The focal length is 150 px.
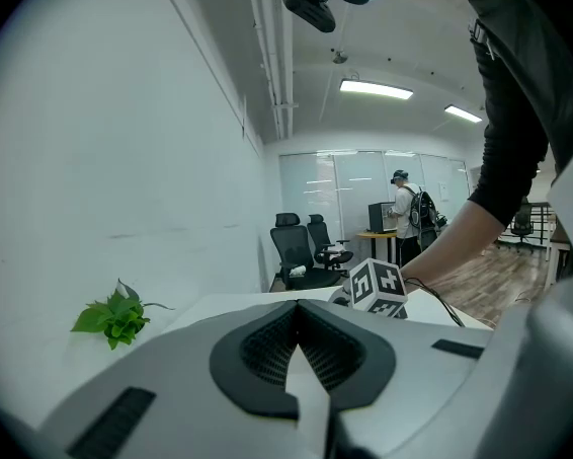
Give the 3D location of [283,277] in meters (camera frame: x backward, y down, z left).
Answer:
(-1.530, 0.491, 0.028)

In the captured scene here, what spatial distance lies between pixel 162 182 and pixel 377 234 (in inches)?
98.50

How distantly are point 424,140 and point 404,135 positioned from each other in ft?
2.183

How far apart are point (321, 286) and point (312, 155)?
95.27 inches

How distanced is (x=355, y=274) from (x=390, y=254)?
2965 millimetres

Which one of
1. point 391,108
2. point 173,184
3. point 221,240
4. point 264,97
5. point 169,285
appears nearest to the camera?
point 169,285

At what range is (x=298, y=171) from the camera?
9.184 ft

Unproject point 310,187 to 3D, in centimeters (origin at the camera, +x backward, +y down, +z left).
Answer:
(-281.3, -79.0, -44.9)

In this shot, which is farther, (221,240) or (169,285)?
(221,240)

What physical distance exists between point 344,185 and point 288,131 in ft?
4.874

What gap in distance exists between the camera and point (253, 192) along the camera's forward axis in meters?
1.860

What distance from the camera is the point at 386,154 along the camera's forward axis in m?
2.692

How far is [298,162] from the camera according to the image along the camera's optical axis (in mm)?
2789

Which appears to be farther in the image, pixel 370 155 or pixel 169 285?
pixel 370 155

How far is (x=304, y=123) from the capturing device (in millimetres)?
2697

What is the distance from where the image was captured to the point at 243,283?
121.6cm

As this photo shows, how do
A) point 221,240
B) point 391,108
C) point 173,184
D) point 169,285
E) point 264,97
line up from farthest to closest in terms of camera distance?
point 391,108 → point 264,97 → point 221,240 → point 173,184 → point 169,285

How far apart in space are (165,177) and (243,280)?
98.1 cm

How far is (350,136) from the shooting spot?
2.688m

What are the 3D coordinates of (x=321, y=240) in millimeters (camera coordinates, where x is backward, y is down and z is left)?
(-2519, 189, -587)

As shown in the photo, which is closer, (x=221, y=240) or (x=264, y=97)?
(x=221, y=240)

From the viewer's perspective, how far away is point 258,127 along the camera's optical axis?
2.351 m

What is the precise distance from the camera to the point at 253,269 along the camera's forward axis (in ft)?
5.098
